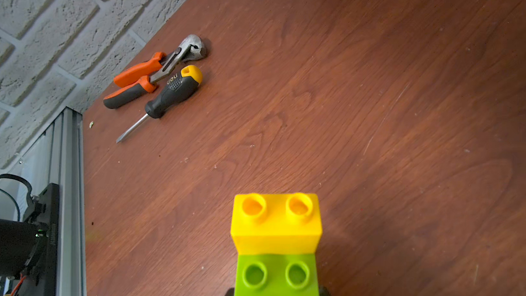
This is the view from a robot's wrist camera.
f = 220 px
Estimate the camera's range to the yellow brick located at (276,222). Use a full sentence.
The yellow brick located at (276,222) is at a depth of 0.080 m.
